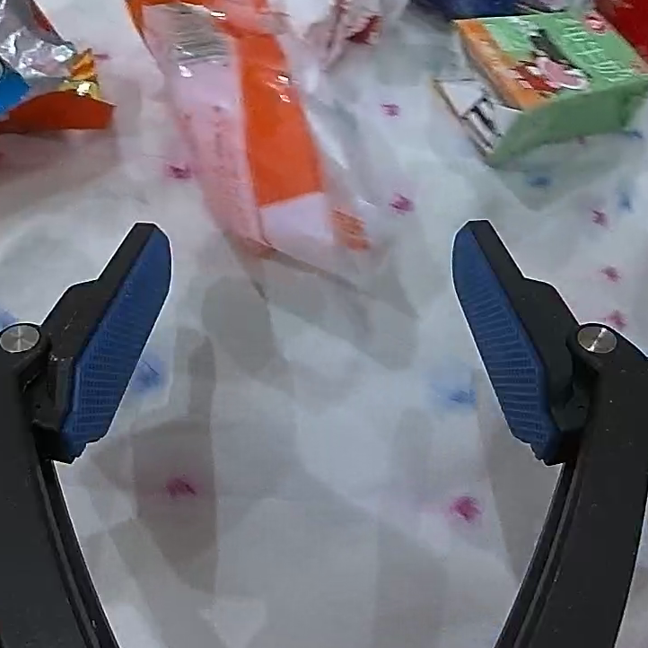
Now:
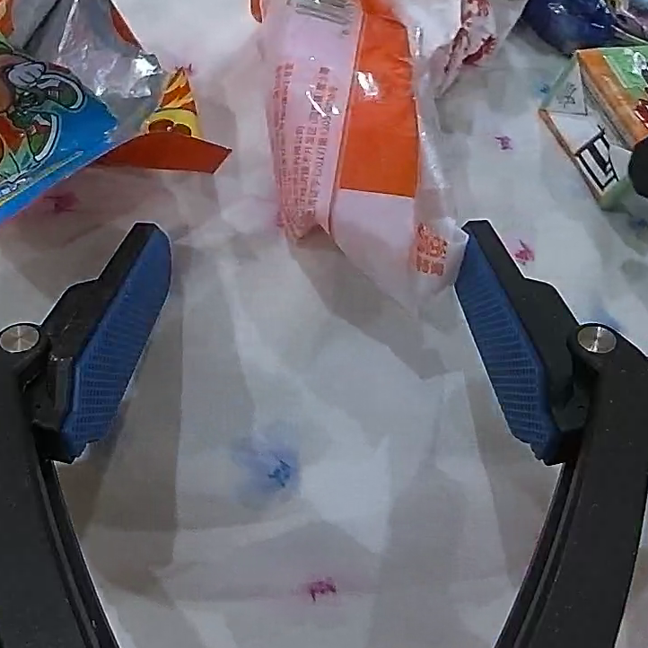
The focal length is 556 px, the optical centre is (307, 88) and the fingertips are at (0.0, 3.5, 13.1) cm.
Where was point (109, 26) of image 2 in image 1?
[31, 18]
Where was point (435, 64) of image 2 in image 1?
[315, 40]
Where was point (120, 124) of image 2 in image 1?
[33, 90]
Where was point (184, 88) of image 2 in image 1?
[89, 65]
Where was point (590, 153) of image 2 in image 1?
[475, 115]
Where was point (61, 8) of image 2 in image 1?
out of view
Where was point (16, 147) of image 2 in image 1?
out of view
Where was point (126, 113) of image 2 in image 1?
[42, 85]
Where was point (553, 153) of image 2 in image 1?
[442, 117]
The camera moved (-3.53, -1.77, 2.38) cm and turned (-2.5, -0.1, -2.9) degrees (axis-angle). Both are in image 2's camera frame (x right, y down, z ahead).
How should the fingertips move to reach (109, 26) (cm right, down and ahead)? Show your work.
Same point in image 1: (31, 18)
Lens distortion: too large to triangulate
Depth ≈ 13.1 cm
Right of the camera ≈ -4.9 cm
Down from the camera ≈ -1.5 cm
From the fingertips = (right, down, depth) − fingertips = (-4.9, -1.5, 13.1) − (0.0, 3.5, 13.1) = (-4.9, -5.0, 0.0) cm
Would the fingertips close on that exact spot? no
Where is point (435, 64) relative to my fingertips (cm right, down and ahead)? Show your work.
Same point in image 1: (315, 40)
Lens distortion: small
With the camera's turn undone = (315, 40) rotated by (2.5, 0.1, 2.9) degrees = (319, 16)
Disparity in x = 319 − 435 = -116 px
Pixels from centre = 319 − 307 = 12 px
Depth = (focal length × move right − pixels from centre × move ahead) / disparity = (556 × (-3.53) − 12 × 2.38) / (-116) = (-1962.68 − 28.56) / (-116) = -1991.24 / (-116) = 17.2 cm
Right of the camera ≈ 4.1 cm
Down from the camera ≈ -0.8 cm
From the fingertips = (right, down, depth) − fingertips = (4.1, -0.8, 17.2) − (0.0, 3.5, 13.1) = (4.1, -4.3, 4.1) cm
Would the fingertips close on that exact spot? no
